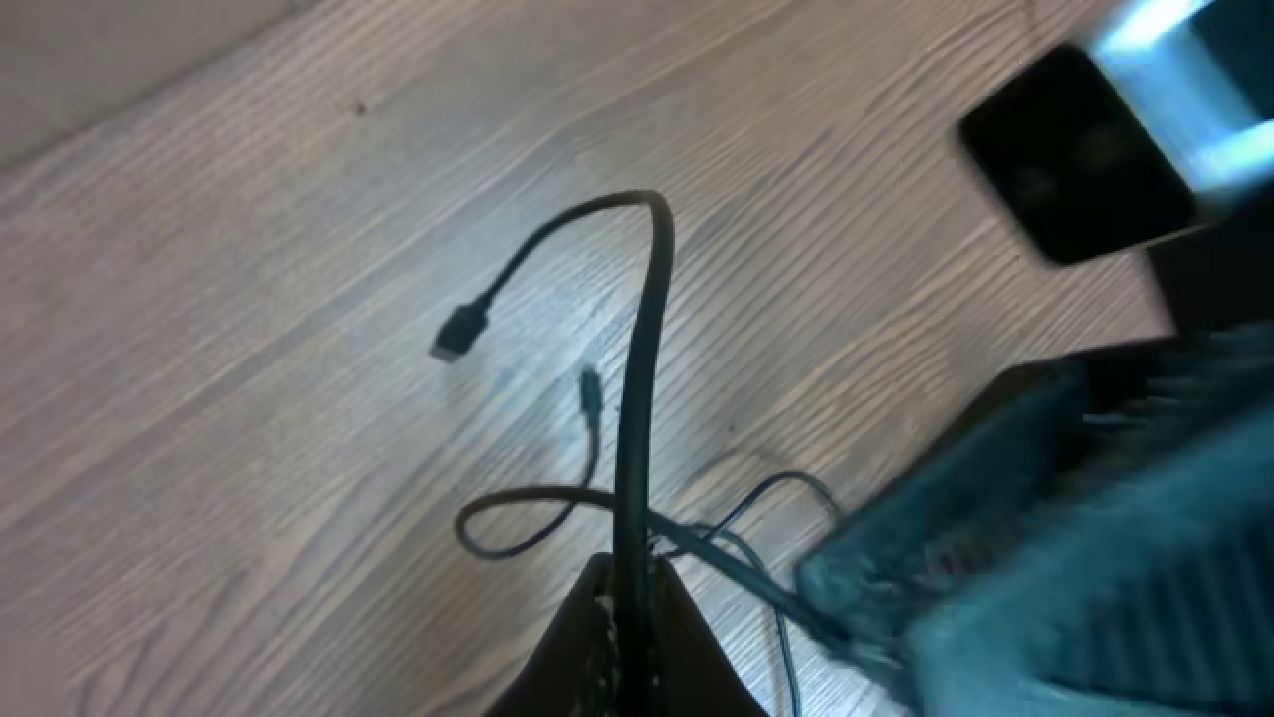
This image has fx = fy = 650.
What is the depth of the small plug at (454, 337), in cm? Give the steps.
Physical size: about 4.0 cm
Endpoints: (440, 358), (480, 304)
Apparent size = sqrt((480 - 440)^2 + (358 - 304)^2) = 67 px
Depth = focal length * physical size / apparent size = 650 * 4.0 / 67 = 38.8 cm
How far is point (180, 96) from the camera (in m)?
0.380
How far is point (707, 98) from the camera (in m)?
0.435
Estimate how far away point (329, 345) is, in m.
0.372
